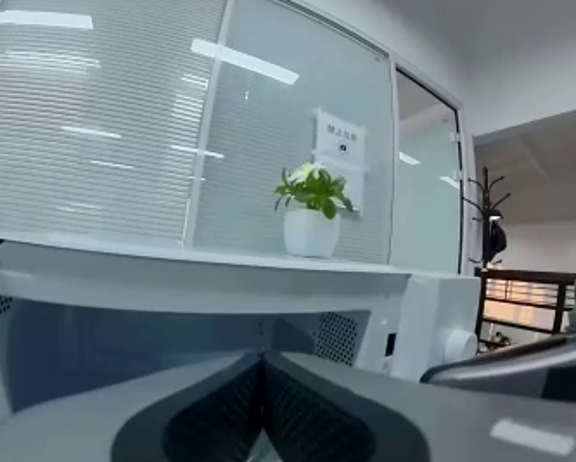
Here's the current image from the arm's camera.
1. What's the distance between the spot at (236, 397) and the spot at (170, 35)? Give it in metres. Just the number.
1.313
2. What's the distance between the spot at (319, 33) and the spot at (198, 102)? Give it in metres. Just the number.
0.879
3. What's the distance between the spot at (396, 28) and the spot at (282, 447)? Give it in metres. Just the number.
2.414
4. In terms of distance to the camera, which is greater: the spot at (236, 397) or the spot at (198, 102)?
spot at (198, 102)
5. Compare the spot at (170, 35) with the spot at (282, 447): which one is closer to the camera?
spot at (282, 447)
